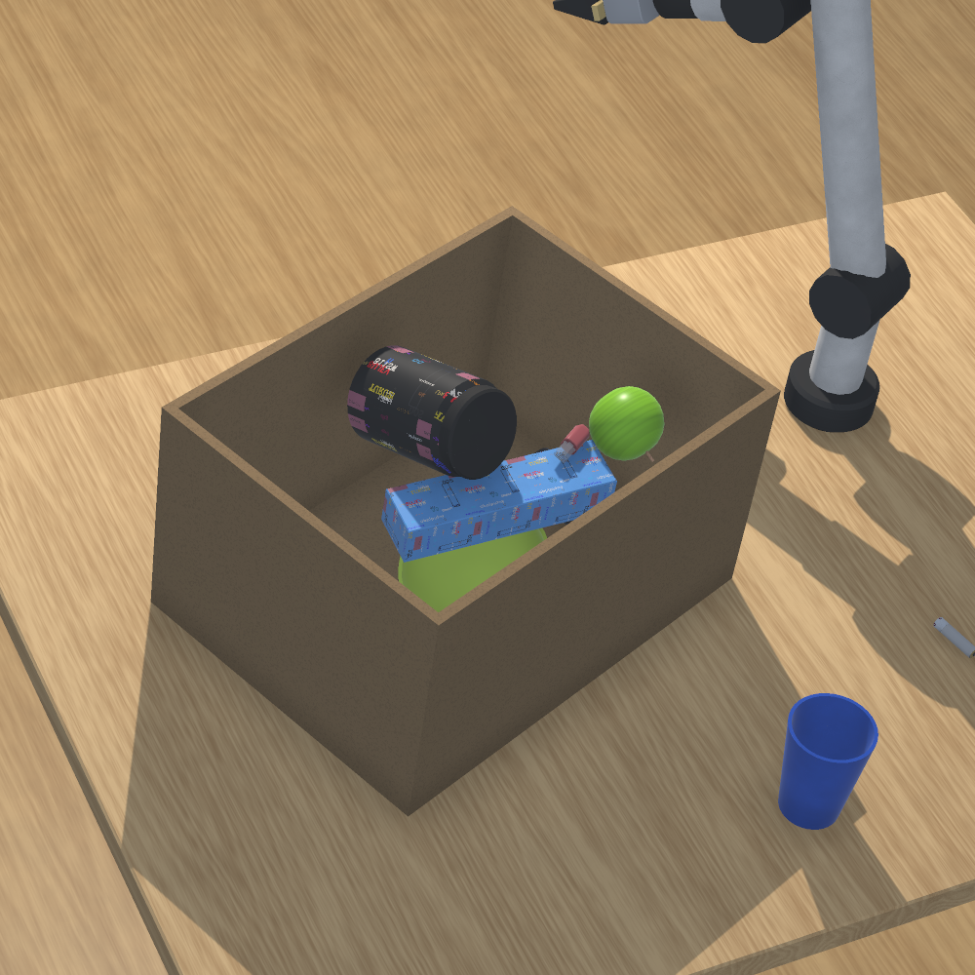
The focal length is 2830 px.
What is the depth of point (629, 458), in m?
2.337
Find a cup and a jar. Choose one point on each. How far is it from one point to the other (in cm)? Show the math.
Cup: at (823, 758), depth ≈ 217.8 cm
Jar: at (431, 412), depth ≈ 225.0 cm
Offset in the image plane ≈ 40.4 cm
Depth offset = 225.0 - 217.8 = 7.2 cm
Straight-line distance = √(offset in the image plane² + depth offset²) = √(40.4² + 7.2²) = 41.0 cm
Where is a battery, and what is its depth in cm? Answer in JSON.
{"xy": [955, 637], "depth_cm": 241.0}
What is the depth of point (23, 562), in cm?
235.4
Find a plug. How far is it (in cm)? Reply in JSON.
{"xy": [572, 443], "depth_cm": 231.5}
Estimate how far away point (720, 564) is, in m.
2.402
